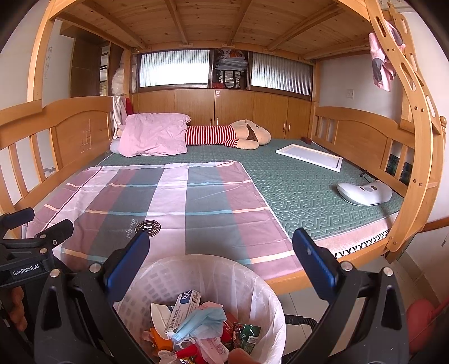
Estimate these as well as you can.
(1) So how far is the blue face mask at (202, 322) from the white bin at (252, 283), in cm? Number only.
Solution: 10.9
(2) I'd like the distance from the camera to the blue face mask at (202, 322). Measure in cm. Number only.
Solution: 19.9
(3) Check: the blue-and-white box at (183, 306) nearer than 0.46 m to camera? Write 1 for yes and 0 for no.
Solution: 1
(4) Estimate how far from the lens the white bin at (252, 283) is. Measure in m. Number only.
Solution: 0.257
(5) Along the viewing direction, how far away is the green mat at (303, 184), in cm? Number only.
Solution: 78.8
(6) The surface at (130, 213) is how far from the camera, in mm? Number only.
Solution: 531
